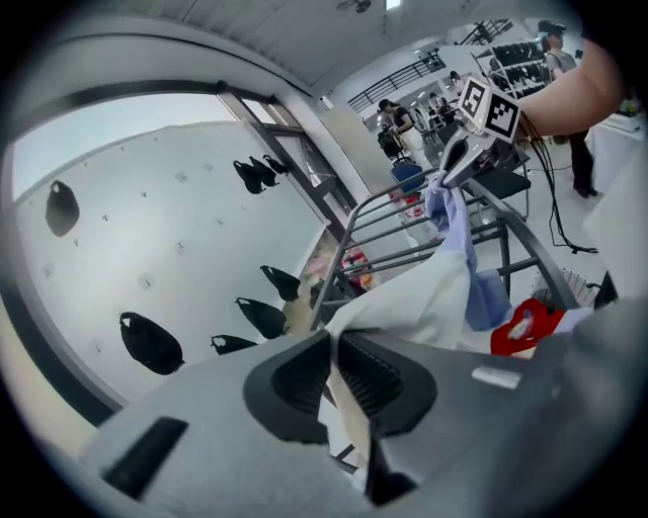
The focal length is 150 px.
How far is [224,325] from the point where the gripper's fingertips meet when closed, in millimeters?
635

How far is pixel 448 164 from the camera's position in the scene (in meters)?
0.228

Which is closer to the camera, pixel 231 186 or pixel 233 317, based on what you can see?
pixel 233 317

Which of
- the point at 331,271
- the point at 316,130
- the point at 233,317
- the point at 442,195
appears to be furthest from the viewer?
the point at 316,130

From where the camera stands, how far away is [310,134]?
173.1cm

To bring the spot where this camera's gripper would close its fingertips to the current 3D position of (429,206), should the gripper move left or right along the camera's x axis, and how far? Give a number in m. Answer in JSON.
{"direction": "right", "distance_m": 0.203}

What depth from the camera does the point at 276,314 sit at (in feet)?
2.270

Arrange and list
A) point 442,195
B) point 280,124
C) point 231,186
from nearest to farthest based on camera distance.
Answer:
point 442,195
point 231,186
point 280,124

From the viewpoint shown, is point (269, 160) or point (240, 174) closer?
point (240, 174)

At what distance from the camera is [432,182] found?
251 mm

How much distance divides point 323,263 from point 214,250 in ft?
2.996

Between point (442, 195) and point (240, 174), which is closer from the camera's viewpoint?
point (442, 195)

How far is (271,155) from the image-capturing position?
3.647 ft

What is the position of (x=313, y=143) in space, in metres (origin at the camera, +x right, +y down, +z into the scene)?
(-0.212, -1.521, 1.799)

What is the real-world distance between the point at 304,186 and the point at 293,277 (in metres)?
0.849

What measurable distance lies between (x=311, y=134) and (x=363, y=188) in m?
1.044

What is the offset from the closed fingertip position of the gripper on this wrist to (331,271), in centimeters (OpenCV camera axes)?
(0.0, -0.5, 33.5)

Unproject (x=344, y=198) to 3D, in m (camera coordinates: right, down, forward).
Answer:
(0.233, -0.833, 2.175)

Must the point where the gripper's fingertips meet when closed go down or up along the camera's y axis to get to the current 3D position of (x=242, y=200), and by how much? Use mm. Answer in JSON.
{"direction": "up", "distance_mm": 367}

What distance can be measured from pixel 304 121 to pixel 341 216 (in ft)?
4.641

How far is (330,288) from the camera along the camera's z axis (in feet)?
1.320

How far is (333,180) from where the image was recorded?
193.4 cm

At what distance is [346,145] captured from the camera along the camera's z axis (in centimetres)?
173.3

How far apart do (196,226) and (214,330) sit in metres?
0.449

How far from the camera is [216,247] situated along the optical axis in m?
0.598

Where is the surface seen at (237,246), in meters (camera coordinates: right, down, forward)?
(-0.449, -0.043, 0.686)

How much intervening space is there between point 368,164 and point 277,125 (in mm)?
1187
